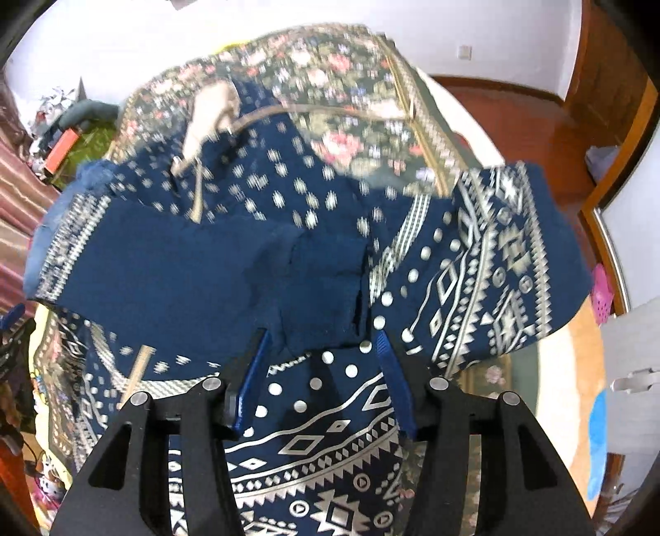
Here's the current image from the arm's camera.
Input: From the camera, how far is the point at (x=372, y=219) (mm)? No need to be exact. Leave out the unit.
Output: 188
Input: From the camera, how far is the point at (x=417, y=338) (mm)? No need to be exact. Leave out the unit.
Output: 145
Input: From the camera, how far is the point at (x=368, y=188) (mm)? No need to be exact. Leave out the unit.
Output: 201
